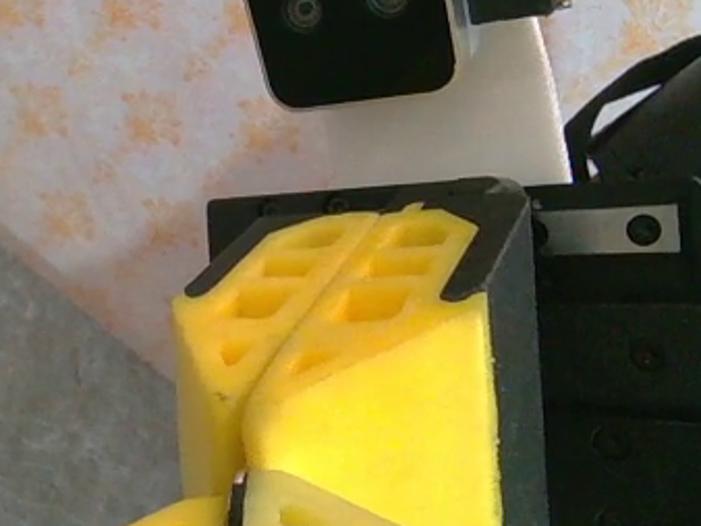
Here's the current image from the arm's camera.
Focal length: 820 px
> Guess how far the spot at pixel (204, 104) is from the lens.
62.7cm
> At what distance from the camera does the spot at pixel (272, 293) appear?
12.7cm
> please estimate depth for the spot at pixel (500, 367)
11.5cm
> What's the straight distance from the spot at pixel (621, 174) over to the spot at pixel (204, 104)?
45.1cm
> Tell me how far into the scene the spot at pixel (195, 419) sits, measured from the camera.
11.2cm
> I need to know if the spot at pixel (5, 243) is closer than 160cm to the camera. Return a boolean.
True
